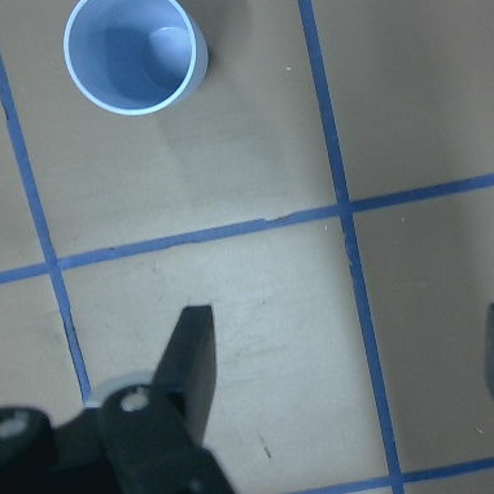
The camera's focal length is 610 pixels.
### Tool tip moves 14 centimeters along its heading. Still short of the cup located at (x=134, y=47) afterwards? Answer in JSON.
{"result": true}

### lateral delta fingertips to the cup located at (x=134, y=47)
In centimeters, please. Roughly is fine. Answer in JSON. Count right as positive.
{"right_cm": -15}

